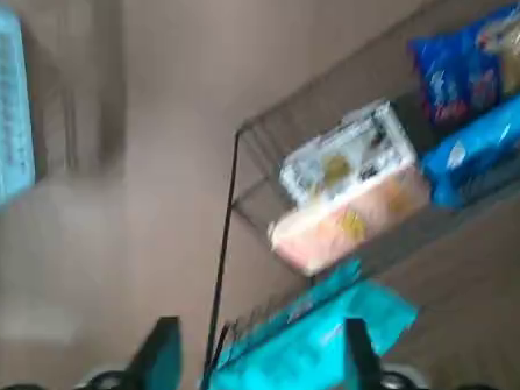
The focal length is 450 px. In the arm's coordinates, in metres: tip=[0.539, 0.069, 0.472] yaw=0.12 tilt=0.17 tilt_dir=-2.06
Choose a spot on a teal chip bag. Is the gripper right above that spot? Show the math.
Teal chip bag: at (305, 354)
Going straight down, the gripper lands at: (317, 131)
Gap right in the picture ≈ 0.009 m (measured in the arm's xy plane; from this camera angle, the point appears left of the landing spot)
Gap up in the picture ≈ -0.066 m
Picture right, in the arm's axes = (cos(yaw), sin(yaw)) = (cos(0.12), sin(0.12)) = (0.993, 0.120)
Picture up, in the arm's axes = (-sin(yaw), cos(yaw)) = (-0.120, 0.993)
Move = gap right * picture right + gap up * picture up = 0.009 * (0.993, 0.120) + (-0.066) * (-0.120, 0.993) = (0.017, -0.064) m
Target = tip + move = (0.539, 0.069) + (0.017, -0.064) = (0.556, 0.005) m
Length of the move = sqrt(0.017^2 + (-0.064)^2) = 0.066 m
Lined up (within 0.02 m)? 0.066 >= 0.02, so no
